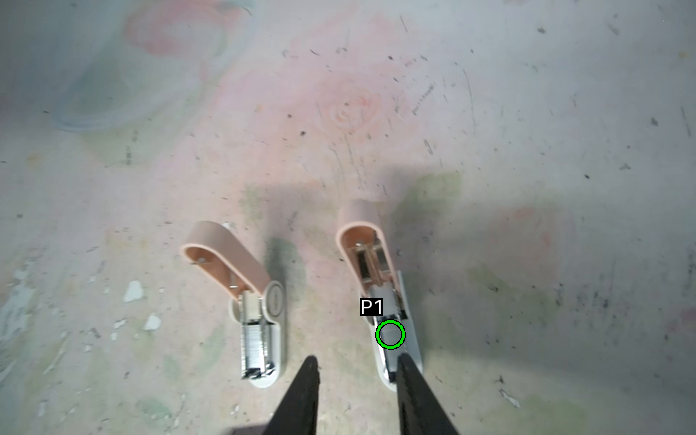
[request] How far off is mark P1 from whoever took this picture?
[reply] 5.7 inches
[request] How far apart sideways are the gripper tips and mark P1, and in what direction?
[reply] 0.9 inches right
